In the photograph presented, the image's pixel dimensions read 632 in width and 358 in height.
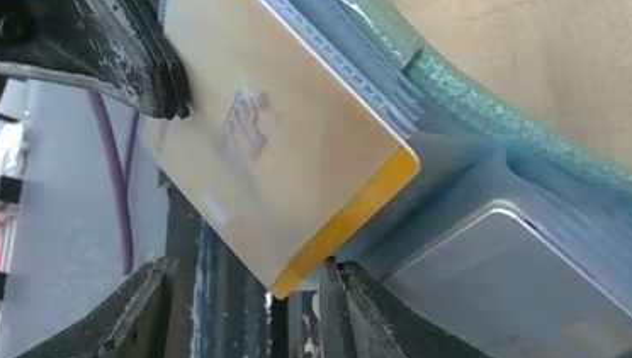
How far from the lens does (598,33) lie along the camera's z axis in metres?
0.233

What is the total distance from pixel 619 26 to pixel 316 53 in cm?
14.7

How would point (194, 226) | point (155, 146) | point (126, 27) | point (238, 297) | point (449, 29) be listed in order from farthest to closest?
1. point (194, 226)
2. point (238, 297)
3. point (449, 29)
4. point (155, 146)
5. point (126, 27)

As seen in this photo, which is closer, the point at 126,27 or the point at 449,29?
the point at 126,27

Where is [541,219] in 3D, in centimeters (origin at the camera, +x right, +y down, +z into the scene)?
(3.6, 0.6, 12.2)

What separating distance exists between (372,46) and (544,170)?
35 mm

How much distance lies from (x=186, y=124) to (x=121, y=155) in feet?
1.377

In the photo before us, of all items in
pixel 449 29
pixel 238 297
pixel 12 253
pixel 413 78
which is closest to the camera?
pixel 413 78

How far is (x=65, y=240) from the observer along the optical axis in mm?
633

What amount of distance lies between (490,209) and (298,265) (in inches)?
1.68

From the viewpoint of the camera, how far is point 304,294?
343mm

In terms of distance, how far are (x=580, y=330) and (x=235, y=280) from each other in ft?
0.893

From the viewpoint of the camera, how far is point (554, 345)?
5.14 inches

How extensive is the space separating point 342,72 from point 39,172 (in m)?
0.723

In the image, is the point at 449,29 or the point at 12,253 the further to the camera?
the point at 12,253

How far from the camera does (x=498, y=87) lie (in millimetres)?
265

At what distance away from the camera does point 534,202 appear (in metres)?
0.122

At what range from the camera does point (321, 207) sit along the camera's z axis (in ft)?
0.434

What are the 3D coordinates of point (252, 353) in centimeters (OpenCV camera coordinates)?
(-3.1, 8.2, 35.6)

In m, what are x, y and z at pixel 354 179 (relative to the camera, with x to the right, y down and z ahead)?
(0.006, 0.000, 0.123)

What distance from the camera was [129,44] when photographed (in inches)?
5.61

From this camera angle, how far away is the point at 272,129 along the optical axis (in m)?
0.132

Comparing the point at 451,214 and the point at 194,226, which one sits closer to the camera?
the point at 451,214
